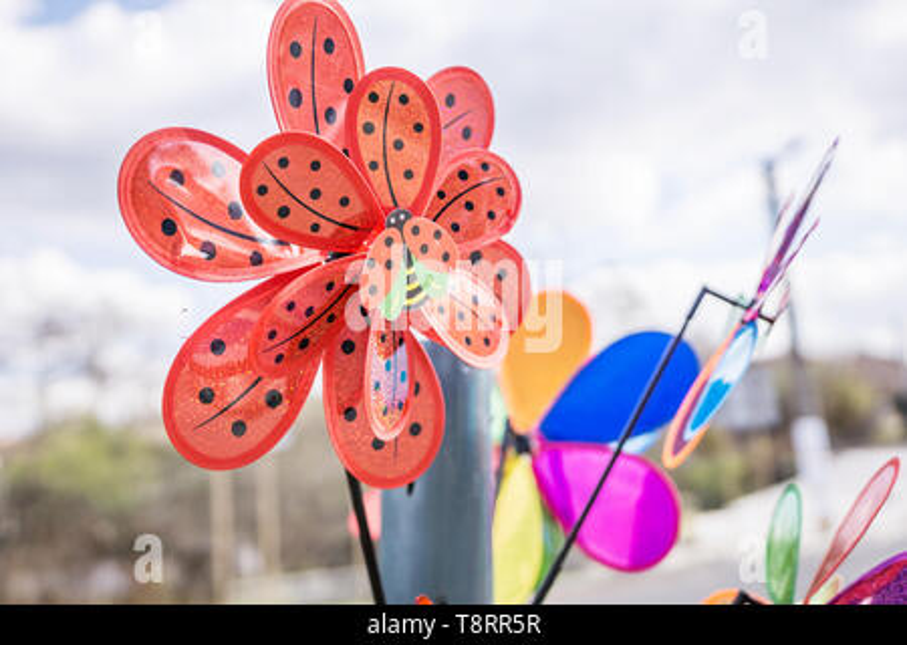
[INFO] the thin metal stick located at (617, 452) depth value (cm): 73.2
[INFO] the metal pole located at (446, 502) depth estimate (cm): 73.4
[INFO] depth of the multicolored pinwheel located at (742, 331) (cm): 78.6
[INFO] range pixel (283, 275) to the red petal with black dot located at (198, 210) (cm): 6.7
